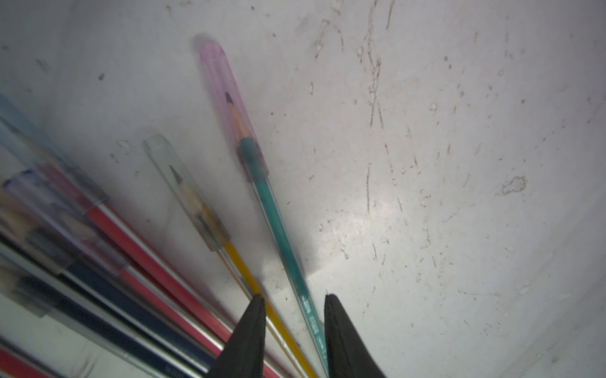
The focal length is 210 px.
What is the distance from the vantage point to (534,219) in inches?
4.82

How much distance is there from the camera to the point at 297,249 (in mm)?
105

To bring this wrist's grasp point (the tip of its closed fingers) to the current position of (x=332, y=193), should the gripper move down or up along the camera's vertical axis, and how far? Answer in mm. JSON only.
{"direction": "up", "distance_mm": 47}

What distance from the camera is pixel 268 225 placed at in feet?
0.324

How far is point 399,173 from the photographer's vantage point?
0.337 feet

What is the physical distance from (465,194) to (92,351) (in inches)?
7.87

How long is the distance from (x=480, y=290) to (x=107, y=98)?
0.688 feet

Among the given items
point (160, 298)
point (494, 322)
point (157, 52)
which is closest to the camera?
point (157, 52)

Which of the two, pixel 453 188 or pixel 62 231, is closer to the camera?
pixel 62 231

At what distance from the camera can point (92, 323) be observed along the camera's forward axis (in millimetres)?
94

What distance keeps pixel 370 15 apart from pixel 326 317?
0.118m

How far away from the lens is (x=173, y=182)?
89mm

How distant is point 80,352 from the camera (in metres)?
0.102

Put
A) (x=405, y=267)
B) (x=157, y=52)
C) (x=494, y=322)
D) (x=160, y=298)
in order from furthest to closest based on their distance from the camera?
1. (x=494, y=322)
2. (x=405, y=267)
3. (x=160, y=298)
4. (x=157, y=52)

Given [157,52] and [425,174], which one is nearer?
[157,52]

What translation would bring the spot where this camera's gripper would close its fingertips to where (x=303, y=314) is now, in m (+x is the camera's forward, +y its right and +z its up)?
(0.020, 0.002, -0.015)

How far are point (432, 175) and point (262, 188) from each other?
84mm

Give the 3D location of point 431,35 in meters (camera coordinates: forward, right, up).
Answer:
(0.089, 0.056, 0.059)

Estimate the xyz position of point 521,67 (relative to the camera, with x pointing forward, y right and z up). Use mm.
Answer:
(98, 103, 52)

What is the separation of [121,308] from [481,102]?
0.186 m

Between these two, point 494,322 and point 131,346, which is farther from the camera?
point 494,322

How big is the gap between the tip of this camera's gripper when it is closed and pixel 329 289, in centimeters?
2.5

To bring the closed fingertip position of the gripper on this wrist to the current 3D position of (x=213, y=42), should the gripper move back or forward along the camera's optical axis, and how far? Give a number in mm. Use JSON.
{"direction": "back", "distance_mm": 17}

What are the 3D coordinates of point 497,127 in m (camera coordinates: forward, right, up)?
(0.104, 0.098, 0.027)

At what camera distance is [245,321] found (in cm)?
7.5

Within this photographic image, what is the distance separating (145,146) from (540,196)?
200 mm

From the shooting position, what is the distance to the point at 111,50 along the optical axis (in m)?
0.075
